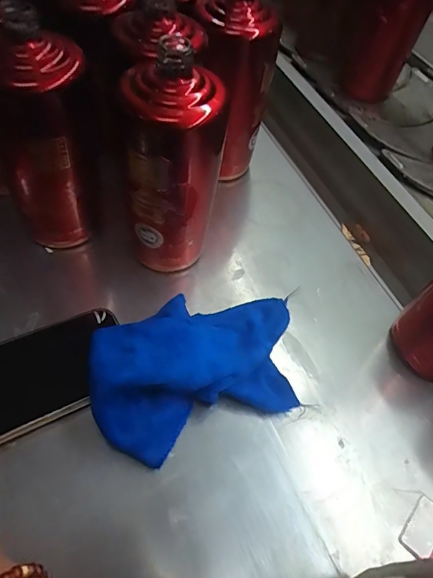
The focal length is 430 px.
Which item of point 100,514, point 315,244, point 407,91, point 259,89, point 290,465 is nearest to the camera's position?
point 100,514

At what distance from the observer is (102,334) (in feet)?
1.09

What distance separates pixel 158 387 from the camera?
309 mm

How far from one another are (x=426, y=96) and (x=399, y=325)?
353 mm

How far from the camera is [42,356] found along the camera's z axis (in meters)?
0.35

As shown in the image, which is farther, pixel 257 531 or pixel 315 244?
pixel 315 244

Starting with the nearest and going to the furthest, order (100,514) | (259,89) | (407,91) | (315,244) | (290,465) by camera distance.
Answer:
(100,514)
(290,465)
(259,89)
(315,244)
(407,91)

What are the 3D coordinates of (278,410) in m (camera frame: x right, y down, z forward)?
(0.050, 0.099, 0.347)

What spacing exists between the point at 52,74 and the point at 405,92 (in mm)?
475

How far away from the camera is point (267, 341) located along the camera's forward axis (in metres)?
0.38

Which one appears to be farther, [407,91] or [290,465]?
[407,91]

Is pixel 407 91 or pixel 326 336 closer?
pixel 326 336

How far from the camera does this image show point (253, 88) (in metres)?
0.40

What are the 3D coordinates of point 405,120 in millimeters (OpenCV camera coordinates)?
(238, -213, 539)

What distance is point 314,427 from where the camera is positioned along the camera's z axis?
1.131 feet

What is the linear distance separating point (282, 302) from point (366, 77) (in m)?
0.33

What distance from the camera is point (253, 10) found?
0.36 m

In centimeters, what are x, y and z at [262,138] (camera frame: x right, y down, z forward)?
(5.2, -17.2, 48.9)

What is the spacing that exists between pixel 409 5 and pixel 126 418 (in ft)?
1.68

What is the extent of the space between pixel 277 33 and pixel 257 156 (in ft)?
0.47

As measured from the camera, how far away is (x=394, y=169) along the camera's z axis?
488 mm

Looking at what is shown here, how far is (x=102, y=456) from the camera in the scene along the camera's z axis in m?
0.31

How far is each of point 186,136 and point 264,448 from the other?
23.8 centimetres
